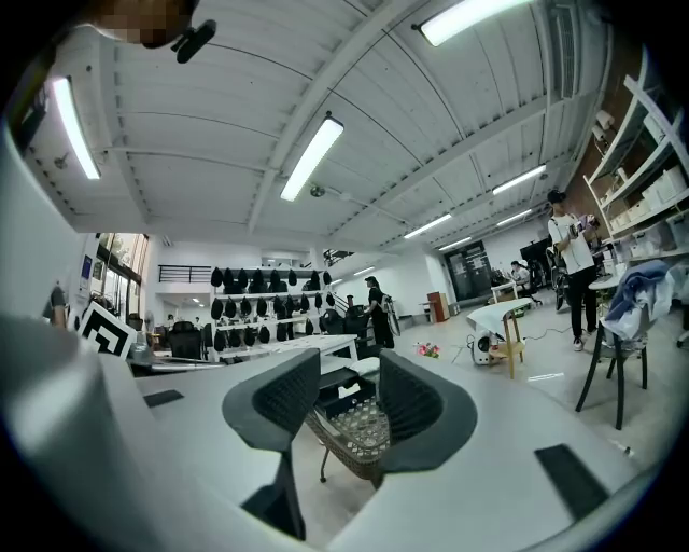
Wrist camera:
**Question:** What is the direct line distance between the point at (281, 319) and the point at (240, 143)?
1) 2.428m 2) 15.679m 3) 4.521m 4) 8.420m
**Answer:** 1) 2.428m

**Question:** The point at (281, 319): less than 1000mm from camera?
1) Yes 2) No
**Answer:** 2) No

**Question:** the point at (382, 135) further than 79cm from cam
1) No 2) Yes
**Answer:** 2) Yes

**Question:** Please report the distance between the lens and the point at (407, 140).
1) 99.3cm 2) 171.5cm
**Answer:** 2) 171.5cm

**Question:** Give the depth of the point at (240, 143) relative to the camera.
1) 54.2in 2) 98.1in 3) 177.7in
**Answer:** 1) 54.2in

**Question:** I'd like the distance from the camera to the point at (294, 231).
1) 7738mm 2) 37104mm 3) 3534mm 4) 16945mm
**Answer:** 3) 3534mm

